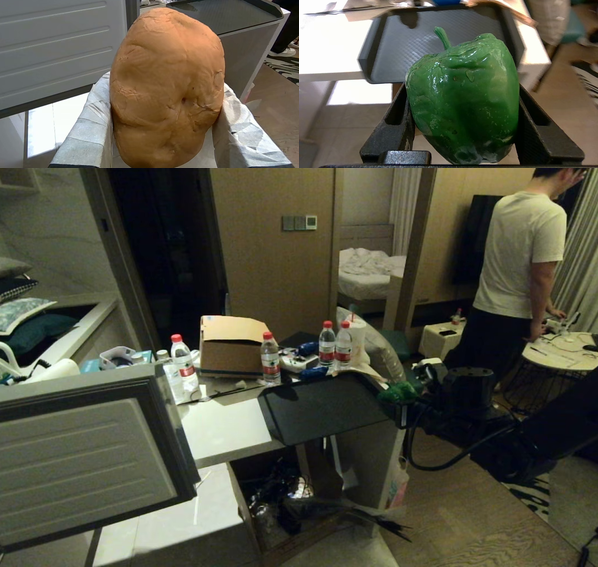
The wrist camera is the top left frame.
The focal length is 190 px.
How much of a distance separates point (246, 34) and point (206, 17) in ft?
0.556

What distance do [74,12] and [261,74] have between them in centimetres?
190.6

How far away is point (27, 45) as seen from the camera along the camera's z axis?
368 mm

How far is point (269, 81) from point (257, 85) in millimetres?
150

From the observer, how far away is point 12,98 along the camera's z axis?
0.419 m

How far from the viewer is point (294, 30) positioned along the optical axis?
1.860m

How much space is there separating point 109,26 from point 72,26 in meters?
0.077

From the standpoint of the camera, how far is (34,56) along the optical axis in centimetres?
38.7

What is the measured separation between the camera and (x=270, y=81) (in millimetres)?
1782

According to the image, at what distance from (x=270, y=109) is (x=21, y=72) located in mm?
1707

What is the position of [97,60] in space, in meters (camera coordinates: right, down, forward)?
(-0.125, -0.056, 0.455)

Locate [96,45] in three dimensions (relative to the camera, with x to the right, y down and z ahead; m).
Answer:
(-0.119, -0.088, 0.428)

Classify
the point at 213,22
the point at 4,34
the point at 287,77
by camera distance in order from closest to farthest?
the point at 4,34 < the point at 213,22 < the point at 287,77

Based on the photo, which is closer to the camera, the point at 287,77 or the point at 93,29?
the point at 93,29

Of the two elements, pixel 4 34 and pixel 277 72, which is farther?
pixel 277 72

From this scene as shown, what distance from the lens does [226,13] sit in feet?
2.655

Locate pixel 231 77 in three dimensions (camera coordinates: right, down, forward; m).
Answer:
(0.501, -0.040, 1.176)

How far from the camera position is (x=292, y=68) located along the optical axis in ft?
6.302

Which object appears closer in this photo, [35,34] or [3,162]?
[35,34]

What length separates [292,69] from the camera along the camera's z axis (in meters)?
1.906

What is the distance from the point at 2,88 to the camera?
395mm

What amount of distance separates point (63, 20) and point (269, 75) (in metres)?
1.974

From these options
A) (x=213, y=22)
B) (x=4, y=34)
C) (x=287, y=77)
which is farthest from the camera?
(x=287, y=77)
